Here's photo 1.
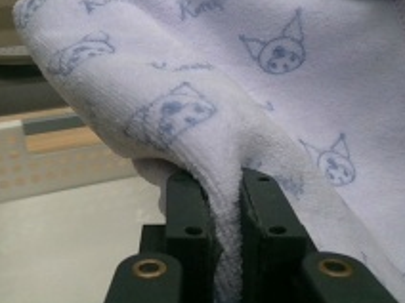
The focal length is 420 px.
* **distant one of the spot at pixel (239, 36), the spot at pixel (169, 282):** The spot at pixel (239, 36).
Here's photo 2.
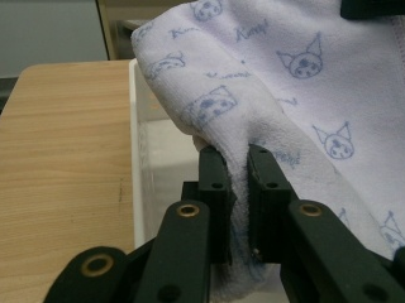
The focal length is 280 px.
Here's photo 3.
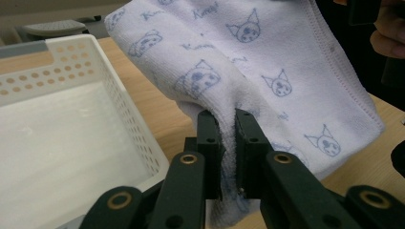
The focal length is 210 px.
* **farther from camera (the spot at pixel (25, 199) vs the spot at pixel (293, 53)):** The spot at pixel (25, 199).
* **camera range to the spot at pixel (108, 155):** 27 cm.
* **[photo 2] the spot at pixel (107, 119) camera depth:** 36 cm.
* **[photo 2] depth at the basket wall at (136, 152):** 21 cm.
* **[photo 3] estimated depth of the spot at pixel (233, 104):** 10 cm.
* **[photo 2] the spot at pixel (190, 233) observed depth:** 6 cm.
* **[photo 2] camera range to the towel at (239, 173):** 9 cm.
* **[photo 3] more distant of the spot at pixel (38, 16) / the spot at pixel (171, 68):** The spot at pixel (38, 16).
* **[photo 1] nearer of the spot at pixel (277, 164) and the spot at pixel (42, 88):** The spot at pixel (277, 164).
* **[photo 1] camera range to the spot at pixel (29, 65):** 192 cm.
